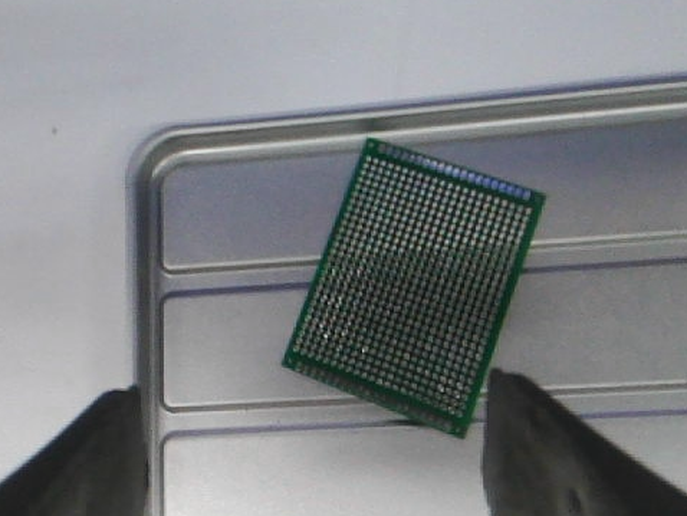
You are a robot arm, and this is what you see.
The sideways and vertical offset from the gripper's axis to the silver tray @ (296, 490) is 0.4 centimeters to the left and 7.4 centimeters down.
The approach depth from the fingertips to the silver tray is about 7.4 centimeters.
